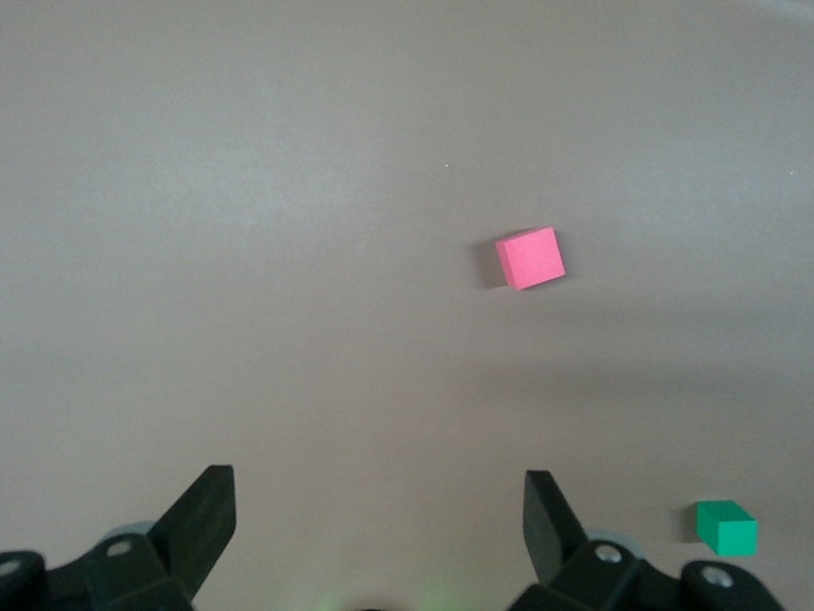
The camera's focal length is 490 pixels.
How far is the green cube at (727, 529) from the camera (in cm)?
62.4
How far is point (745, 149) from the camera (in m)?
0.61
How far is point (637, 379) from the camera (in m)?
0.66
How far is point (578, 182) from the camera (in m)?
0.62
